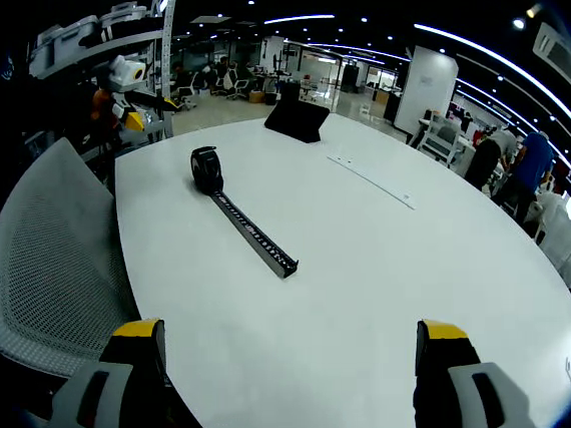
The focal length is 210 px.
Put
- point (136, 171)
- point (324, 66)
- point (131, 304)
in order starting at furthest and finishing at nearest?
point (324, 66) > point (136, 171) > point (131, 304)

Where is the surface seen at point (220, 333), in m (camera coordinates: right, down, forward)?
(-0.077, 0.140, 0.215)

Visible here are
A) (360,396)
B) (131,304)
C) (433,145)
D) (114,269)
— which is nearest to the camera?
(360,396)

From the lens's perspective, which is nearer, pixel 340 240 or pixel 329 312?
pixel 329 312

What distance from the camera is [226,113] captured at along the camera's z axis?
3.632m

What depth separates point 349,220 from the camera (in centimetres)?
40.4

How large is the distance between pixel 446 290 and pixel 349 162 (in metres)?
0.452

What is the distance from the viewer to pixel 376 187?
522 mm

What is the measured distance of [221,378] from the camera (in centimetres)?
17.2

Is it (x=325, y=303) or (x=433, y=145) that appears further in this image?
(x=433, y=145)

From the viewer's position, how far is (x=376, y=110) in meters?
5.069

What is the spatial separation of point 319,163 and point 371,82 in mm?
6534

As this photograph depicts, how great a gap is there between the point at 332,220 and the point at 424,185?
43.1 cm

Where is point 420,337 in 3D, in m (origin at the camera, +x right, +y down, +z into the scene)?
(0.074, 0.066, 0.084)

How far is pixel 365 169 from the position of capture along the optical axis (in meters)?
0.596

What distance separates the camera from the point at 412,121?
418.8 centimetres

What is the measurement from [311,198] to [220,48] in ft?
21.231

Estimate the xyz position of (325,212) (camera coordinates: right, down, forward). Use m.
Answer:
(0.077, -0.002, 0.412)

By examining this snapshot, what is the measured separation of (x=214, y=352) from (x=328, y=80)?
661.8cm

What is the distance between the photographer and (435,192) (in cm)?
57.2

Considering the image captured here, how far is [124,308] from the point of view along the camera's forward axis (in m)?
0.212

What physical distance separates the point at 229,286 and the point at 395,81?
21.039 feet

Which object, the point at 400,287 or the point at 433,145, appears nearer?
the point at 400,287
